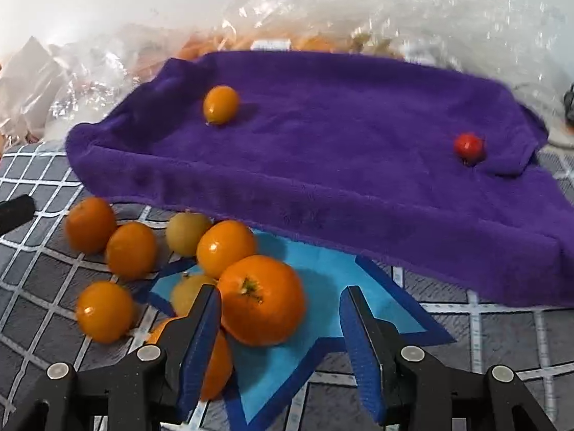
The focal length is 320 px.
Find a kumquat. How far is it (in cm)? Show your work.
Location: (221, 104)
Opposite edges: (202, 105), (239, 105)
Apparent span = 239 - 202 = 37 px
Actual span ≈ 3.2 cm
Distance from the camera = focal length × actual span / apparent span = 320 × 3.2 / 37 = 27.7 cm
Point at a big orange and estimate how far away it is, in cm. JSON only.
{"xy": [262, 300], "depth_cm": 12.4}
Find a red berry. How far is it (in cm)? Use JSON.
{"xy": [469, 145], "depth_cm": 19.0}
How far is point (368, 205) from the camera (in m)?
0.147
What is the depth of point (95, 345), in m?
0.144
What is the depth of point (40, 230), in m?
0.214
